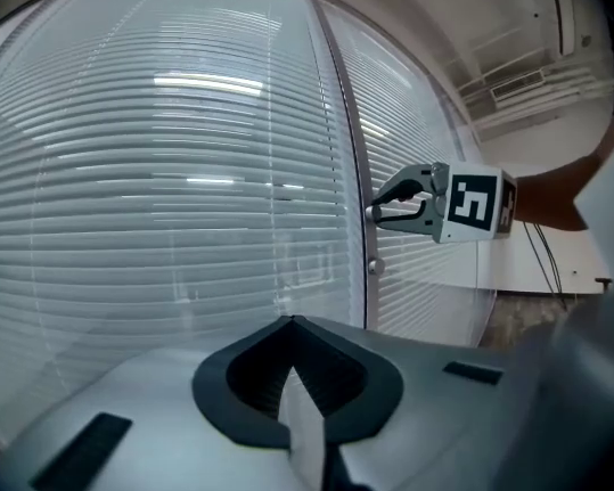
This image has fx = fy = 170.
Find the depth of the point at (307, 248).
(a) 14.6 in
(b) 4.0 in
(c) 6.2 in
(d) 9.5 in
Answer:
d
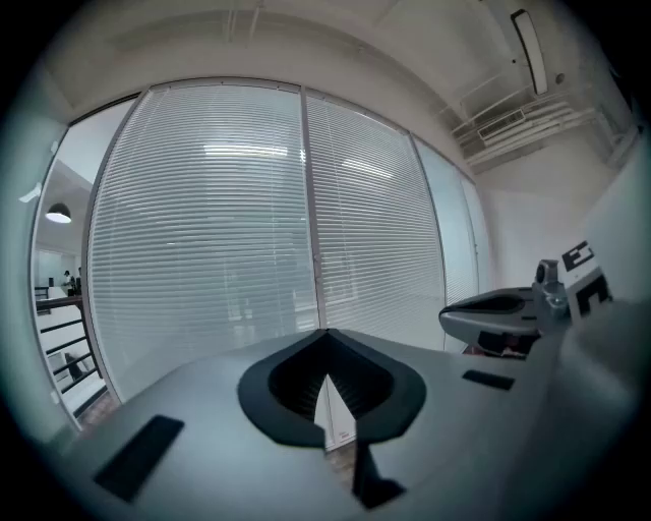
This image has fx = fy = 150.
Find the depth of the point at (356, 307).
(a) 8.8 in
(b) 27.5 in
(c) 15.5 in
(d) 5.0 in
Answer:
b
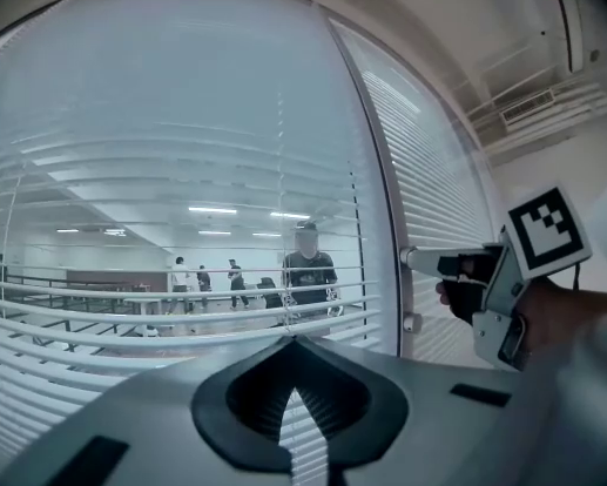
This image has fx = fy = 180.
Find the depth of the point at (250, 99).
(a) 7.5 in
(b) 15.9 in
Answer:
a
